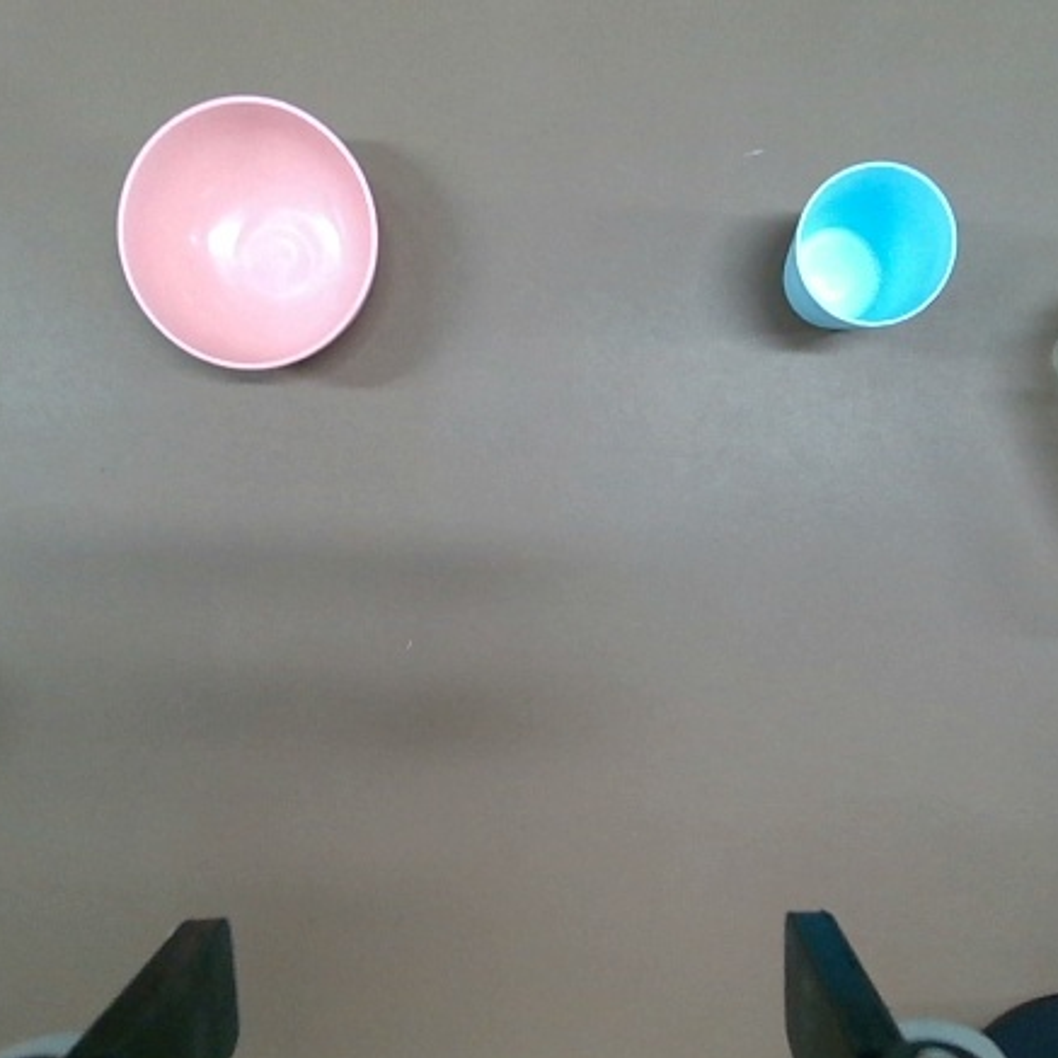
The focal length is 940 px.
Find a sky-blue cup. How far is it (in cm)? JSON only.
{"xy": [872, 253], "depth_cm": 51.4}
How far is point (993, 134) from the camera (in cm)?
51.0
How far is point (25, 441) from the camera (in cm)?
54.6
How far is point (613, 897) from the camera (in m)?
0.579
